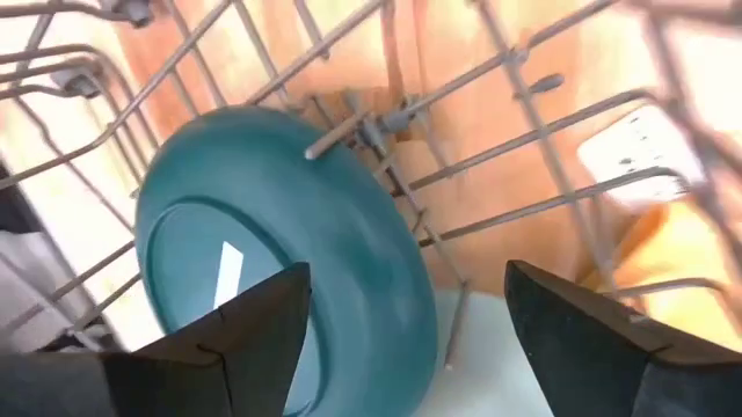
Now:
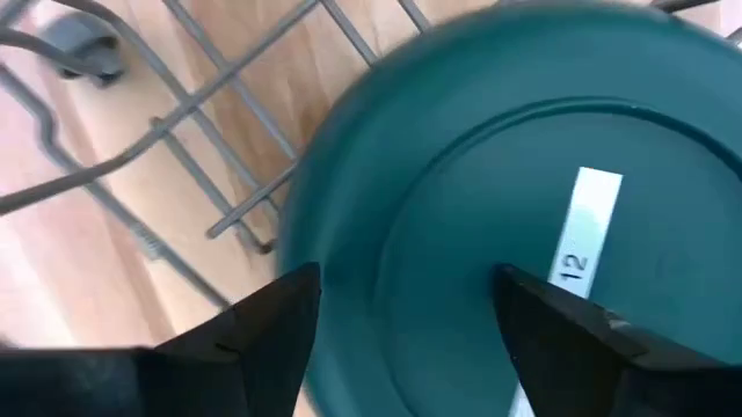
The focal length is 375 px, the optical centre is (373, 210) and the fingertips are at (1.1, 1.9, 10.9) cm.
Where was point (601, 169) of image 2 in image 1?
[234, 247]
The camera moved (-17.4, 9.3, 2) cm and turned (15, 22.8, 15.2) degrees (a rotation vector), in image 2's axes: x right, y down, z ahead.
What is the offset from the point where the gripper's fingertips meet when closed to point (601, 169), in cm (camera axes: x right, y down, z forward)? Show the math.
Match in image 1: (234, 247)
Lens distortion: small
With the camera's turn undone = (234, 247) rotated by (-15, -22.8, -15.2) degrees = (36, 454)
Parallax in x = 36 - 601 = -565 px
Pixels from centre = 36 - 373 = -337 px
Depth = (focal length × move right - pixels from centre × move ahead) / parallax = (375 × (-17.4) - (-337) × 2) / (-565) = (-6525 - (-674)) / (-565) = -5851 / (-565) = 10.4 cm
Right of the camera = (x - centre x) × depth / focal length = (601 - 373) × 10.4 / 375 = 6.3 cm
Down from the camera = (y - centre y) × depth / focal length = (169 - 210) × 10.4 / 375 = -1.1 cm
Offset = (right, down, depth) - fingertips = (6.3, -1.1, 10.4) - (1.1, 1.9, 10.9) = (5.2, -3.0, -0.5) cm
If I closed now, would that point be between the fingertips? no
